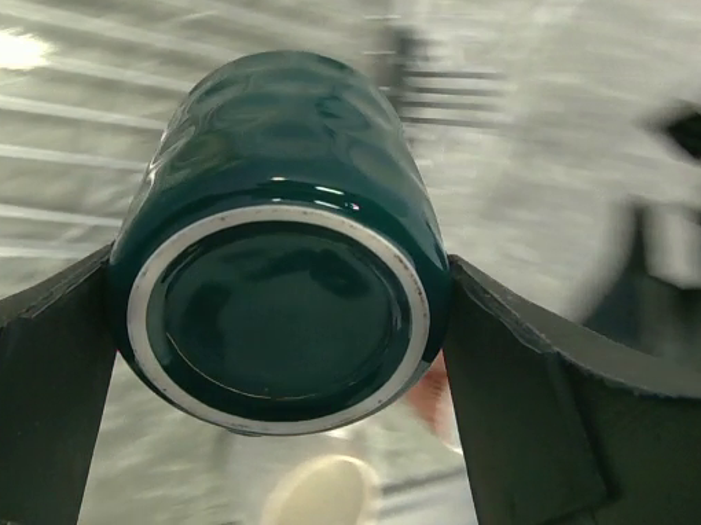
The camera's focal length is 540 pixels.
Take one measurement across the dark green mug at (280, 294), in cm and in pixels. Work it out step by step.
True size ≈ 10.1 cm
Opposite edges: (219, 69), (318, 432)
Size in pixels = √((318 − 219)² + (432 − 69)²) = 376 px
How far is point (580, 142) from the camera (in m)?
0.53
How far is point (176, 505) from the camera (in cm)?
38.4
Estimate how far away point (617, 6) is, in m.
0.52
